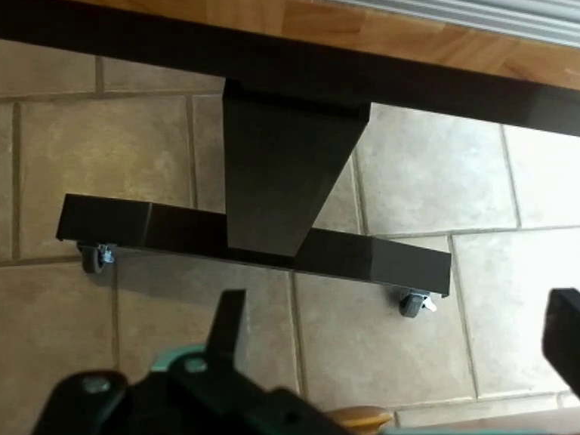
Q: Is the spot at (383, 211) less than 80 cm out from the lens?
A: Nope.
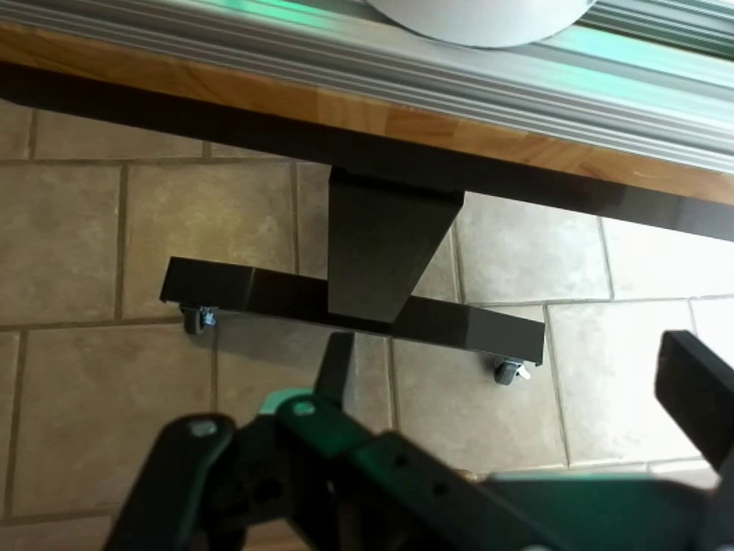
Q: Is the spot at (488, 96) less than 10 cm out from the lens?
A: Nope.
